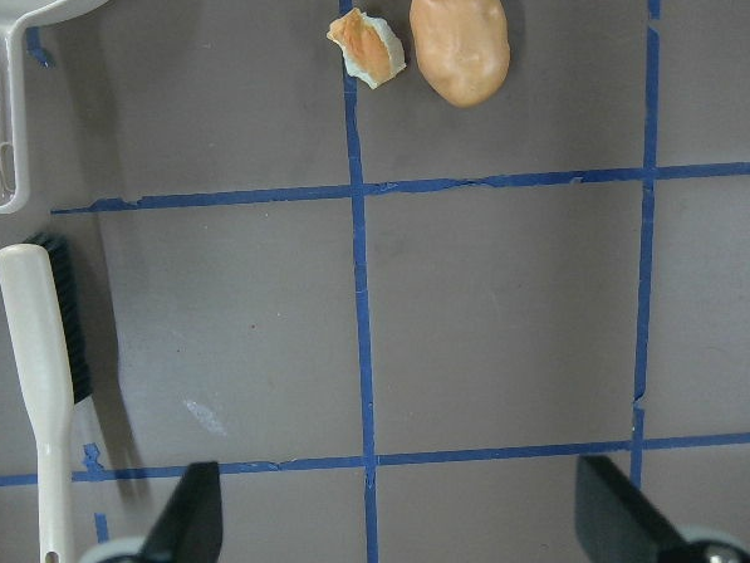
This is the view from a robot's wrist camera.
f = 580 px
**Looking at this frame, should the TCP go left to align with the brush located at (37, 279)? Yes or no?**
yes

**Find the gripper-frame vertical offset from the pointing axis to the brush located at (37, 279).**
Target offset 0.015 m up.

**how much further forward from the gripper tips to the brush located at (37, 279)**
Approximately 0.271 m.

